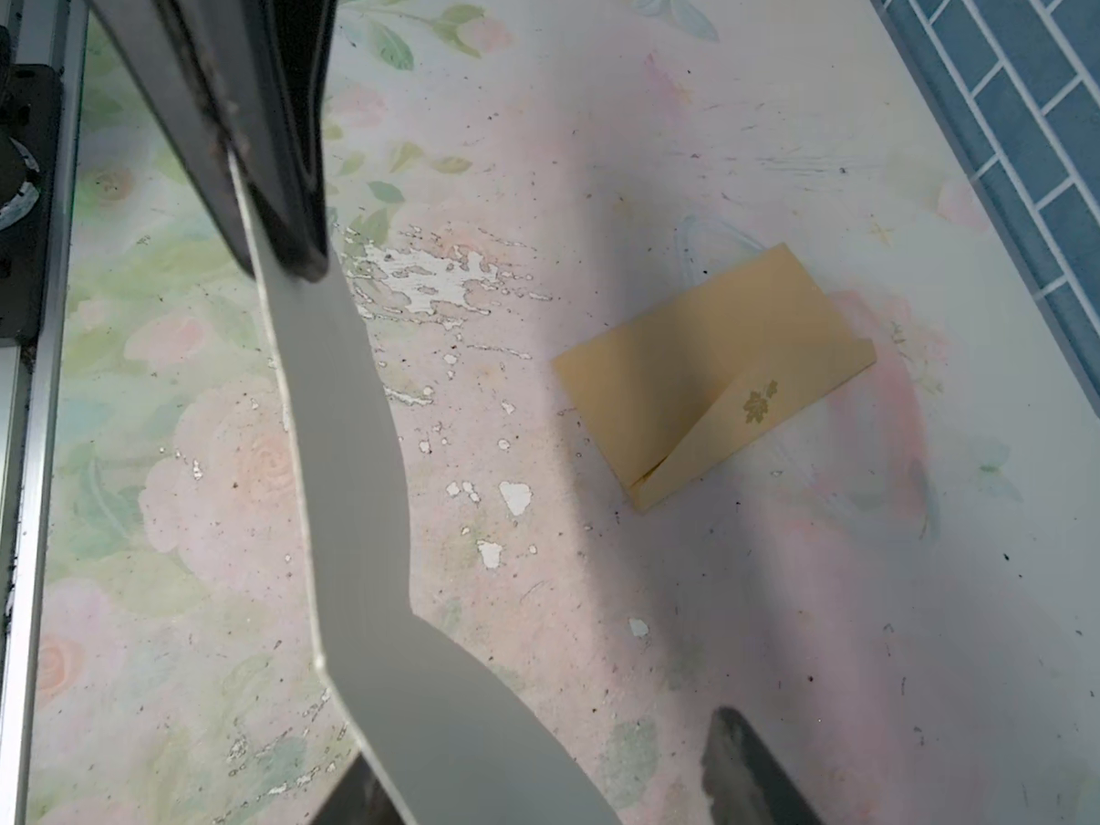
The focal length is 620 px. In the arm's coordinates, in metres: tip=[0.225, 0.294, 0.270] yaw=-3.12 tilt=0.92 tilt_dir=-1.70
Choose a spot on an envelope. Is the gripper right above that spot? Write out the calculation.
Envelope: at (704, 349)
Where the gripper would land: (452, 715)
Error right in the image ≈ 0.166 m
Error up in the image ≈ 0.216 m
Image right, in the arm's axes = (cos(yaw), sin(yaw)) = (cos(-3.12), sin(-3.12)) = (-1.000, -0.022)
Image up, in the arm's axes = (-sin(yaw), cos(yaw)) = (0.022, -1.000)
Move = error right × image right + error up × image up = 0.166 × (-1.000, -0.022) + 0.216 × (0.022, -1.000) = (-0.161, -0.220) m
Goal = tip + move = (0.225, 0.294) + (-0.161, -0.220) = (0.064, 0.074) m
Distance to move = √((-0.161)² + (-0.220)²) = 0.273 m
Lined up (within 0.02 m)? 0.273 ≥ 0.02, so no
